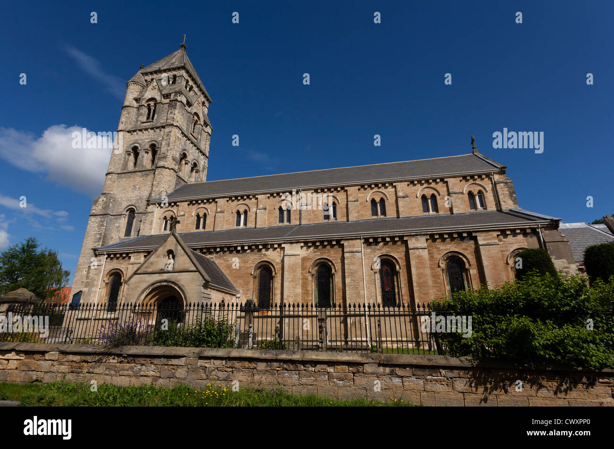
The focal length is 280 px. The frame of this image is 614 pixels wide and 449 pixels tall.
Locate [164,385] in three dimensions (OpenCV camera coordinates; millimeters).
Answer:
(-4195, 4744, 8211)

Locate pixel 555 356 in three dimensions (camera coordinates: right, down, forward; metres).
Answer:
(5.97, 3.18, 6.70)

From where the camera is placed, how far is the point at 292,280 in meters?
17.6

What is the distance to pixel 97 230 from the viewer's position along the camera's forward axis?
87.0ft

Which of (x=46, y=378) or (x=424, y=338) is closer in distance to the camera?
(x=46, y=378)

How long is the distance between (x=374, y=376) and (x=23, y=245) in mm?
51151

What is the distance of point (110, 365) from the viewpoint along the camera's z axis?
28.6 ft

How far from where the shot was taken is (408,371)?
24.3 ft

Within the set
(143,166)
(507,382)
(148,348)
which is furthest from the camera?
(143,166)

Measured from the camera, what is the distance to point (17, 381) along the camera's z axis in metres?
9.16

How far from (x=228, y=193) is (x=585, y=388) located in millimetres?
23835

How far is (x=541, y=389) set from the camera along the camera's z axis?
22.2 ft

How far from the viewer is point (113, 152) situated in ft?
99.7

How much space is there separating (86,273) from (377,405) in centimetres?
2641

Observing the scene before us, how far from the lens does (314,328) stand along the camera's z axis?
16297mm

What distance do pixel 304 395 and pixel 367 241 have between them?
11.8m

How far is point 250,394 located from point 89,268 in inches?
791

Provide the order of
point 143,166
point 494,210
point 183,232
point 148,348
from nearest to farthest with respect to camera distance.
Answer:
point 148,348 < point 494,210 < point 183,232 < point 143,166

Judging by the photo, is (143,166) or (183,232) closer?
(183,232)

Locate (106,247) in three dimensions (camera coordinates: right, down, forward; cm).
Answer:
(-1540, 177, 2136)

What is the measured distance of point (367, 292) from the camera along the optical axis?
1673 centimetres

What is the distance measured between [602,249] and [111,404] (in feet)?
72.3
